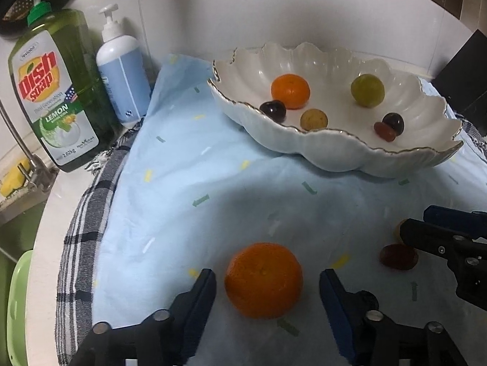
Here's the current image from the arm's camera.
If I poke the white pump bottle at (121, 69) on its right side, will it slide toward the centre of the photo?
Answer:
No.
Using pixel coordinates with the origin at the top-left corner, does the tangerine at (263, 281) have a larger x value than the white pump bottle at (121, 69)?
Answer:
Yes.
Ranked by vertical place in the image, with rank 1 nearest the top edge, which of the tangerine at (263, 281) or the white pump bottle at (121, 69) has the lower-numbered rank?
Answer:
The white pump bottle.
